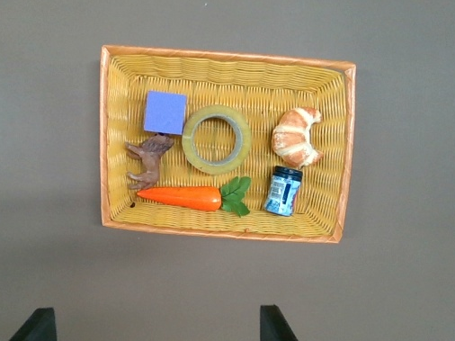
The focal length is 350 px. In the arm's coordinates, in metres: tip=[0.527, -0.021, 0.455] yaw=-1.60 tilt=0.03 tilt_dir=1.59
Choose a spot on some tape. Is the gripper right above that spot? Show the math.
Tape: at (232, 116)
Where the gripper would land: (179, 189)
Offset right in the image ≈ 0.087 m
Offset up in the image ≈ 0.121 m
Image right, in the arm's axes = (cos(yaw), sin(yaw)) = (cos(-1.60), sin(-1.60)) = (-0.029, -1.000)
Image up, in the arm's axes = (-sin(yaw), cos(yaw)) = (1.000, -0.029)
Move = offset right · image right + offset up · image up = 0.087 · (-0.029, -1.000) + 0.121 · (1.000, -0.029) = (0.118, -0.091) m
New position = tip + move = (0.527, -0.021) + (0.118, -0.091) = (0.645, -0.112) m
Distance to move = √(0.118² + (-0.091)²) = 0.149 m
Lined up (within 0.02 m)? 0.149 ≥ 0.02, so no
